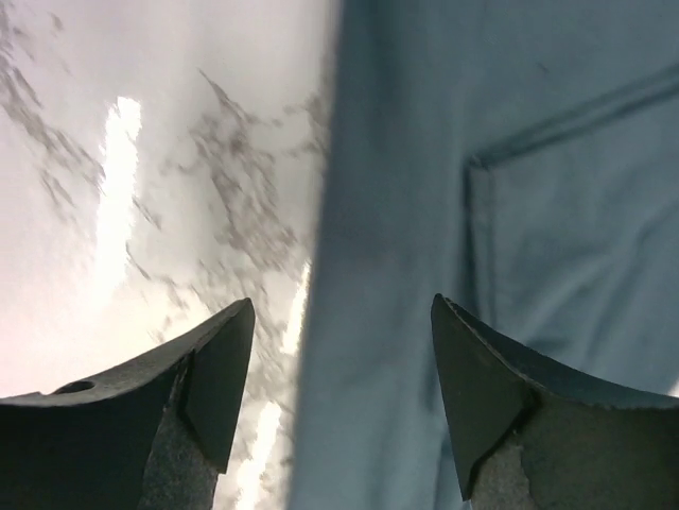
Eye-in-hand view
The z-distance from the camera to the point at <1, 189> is 133 millimetres.
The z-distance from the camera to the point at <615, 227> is 200 millimetres.
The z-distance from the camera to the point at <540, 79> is 160 millimetres.
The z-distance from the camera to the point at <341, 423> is 211 millimetres.
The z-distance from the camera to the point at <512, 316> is 208 millimetres.
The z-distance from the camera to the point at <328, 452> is 217 millimetres.
